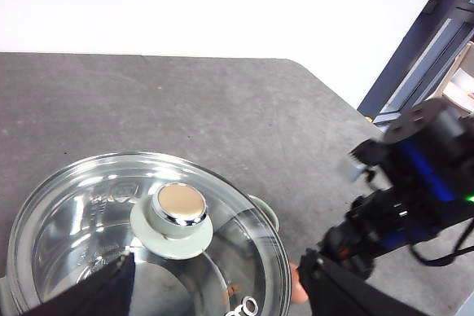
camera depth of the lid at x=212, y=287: 404 millimeters
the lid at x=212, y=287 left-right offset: 8 millimeters left
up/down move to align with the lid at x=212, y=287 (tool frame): 171 millimeters down
